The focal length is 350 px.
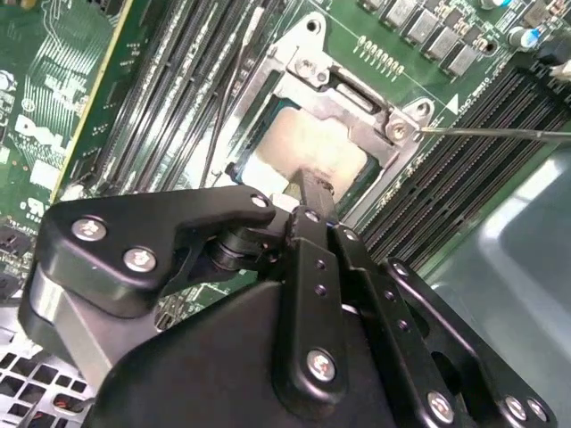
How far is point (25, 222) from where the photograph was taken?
173 mm

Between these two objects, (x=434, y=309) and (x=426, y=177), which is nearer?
(x=434, y=309)

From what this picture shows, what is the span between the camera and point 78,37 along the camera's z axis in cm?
13.5

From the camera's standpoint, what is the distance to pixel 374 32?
0.442ft

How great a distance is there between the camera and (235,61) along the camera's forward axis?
5.43 inches

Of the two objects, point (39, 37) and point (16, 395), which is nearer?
point (39, 37)

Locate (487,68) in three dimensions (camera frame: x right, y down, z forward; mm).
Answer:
(82, -58, 142)

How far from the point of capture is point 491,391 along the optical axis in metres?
0.082

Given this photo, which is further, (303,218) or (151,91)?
(151,91)

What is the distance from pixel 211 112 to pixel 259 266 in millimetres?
71

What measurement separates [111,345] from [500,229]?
0.173 meters

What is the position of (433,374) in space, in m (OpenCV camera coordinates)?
(0.031, 0.034, 0.073)

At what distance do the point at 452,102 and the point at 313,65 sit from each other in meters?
0.062

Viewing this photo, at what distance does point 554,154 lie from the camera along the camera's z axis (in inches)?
6.27

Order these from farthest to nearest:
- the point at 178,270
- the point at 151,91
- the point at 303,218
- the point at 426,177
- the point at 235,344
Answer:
the point at 426,177, the point at 151,91, the point at 303,218, the point at 178,270, the point at 235,344

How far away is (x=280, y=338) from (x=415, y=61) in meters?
0.123

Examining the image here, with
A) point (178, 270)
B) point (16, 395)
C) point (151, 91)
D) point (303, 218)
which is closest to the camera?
point (178, 270)

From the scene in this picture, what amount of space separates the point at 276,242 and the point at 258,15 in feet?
0.280

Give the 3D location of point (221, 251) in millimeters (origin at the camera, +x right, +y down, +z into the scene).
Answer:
(-19, 12, 107)

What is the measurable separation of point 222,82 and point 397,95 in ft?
0.236

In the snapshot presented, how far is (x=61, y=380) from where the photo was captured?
0.228 metres

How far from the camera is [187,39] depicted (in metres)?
0.133

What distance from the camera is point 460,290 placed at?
0.553 feet
